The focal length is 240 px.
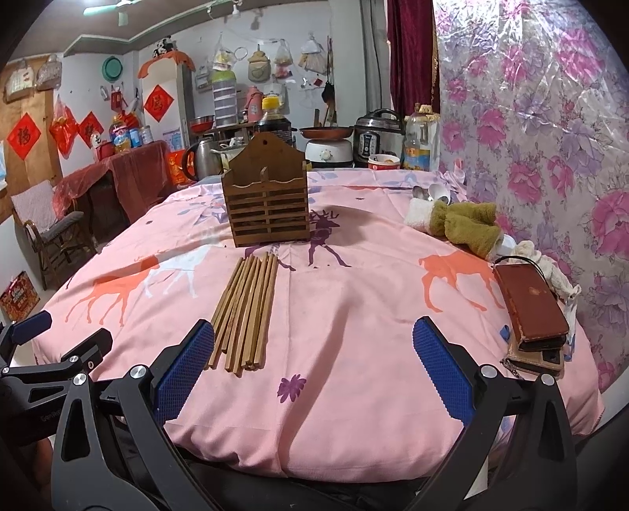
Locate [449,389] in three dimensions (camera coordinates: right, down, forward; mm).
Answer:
(49, 51, 68)

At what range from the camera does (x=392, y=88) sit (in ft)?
3.247

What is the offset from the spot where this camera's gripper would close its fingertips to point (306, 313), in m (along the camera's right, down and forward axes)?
(-0.011, 0.038, 0.154)

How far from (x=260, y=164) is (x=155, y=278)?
0.281 meters

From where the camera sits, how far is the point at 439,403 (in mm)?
167

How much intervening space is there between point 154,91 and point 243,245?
2.703 metres

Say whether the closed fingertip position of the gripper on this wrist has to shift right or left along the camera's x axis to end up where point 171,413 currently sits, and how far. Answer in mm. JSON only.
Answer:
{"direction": "left", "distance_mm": 51}

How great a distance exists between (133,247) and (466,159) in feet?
3.105

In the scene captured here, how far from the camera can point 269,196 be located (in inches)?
15.53

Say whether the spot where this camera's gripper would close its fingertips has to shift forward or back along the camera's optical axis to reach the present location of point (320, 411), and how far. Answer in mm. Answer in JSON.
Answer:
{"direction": "forward", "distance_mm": 47}

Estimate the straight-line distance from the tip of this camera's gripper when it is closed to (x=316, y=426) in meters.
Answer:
0.114

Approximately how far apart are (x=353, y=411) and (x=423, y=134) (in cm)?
93.6

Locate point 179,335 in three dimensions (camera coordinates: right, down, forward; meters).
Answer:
(-0.169, 0.104, 0.253)

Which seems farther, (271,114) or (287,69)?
(287,69)

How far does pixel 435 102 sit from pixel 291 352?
33.97 inches

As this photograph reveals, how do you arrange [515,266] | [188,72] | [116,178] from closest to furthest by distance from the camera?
[515,266]
[116,178]
[188,72]

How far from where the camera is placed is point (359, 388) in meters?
0.195

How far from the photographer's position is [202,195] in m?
0.740

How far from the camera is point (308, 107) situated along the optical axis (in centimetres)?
224.4

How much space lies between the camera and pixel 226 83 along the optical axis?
5.850 feet

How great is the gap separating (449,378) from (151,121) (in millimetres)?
3023

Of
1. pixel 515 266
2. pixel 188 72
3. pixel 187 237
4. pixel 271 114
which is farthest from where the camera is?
pixel 188 72

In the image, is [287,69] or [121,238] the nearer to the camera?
[121,238]

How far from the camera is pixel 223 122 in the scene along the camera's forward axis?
199.3 centimetres

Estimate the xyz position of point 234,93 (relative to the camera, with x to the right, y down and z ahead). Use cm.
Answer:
(-77.4, -152.9, 188.2)

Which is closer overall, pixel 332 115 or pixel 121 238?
pixel 121 238

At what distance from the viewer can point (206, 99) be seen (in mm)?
2132
